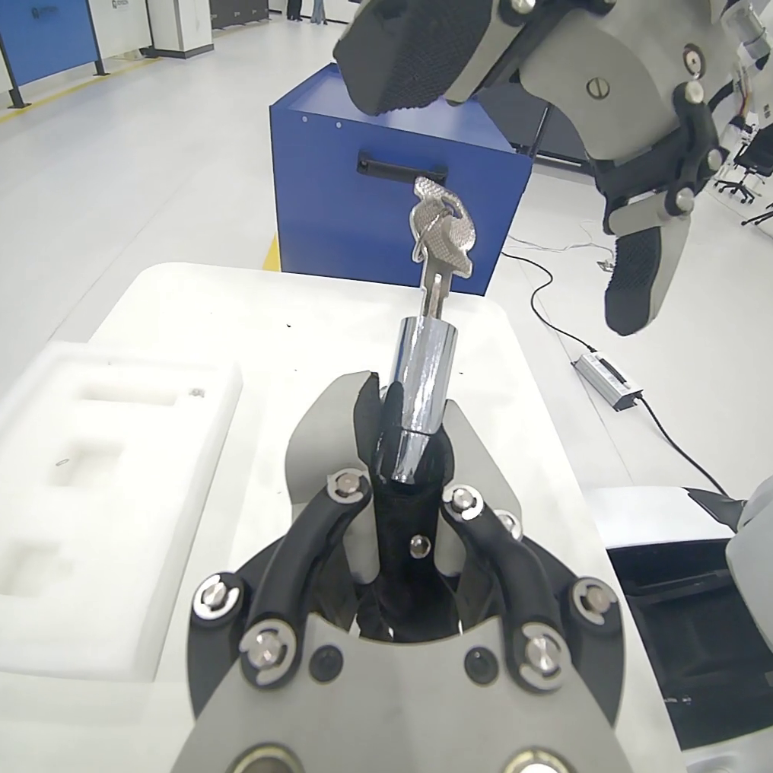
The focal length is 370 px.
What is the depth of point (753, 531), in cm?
37.1
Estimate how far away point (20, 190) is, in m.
1.782
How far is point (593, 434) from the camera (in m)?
1.349
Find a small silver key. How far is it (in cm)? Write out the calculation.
Location: (443, 230)
Edge pixels: (414, 248), (473, 244)
Size in the image = sqrt((473 - 414)^2 + (248 - 244)^2) = 59 px
Actual size ≈ 2.1 cm
Depth = focal length * actual size / size in the image = 370 * 2.1 / 59 = 13.2 cm
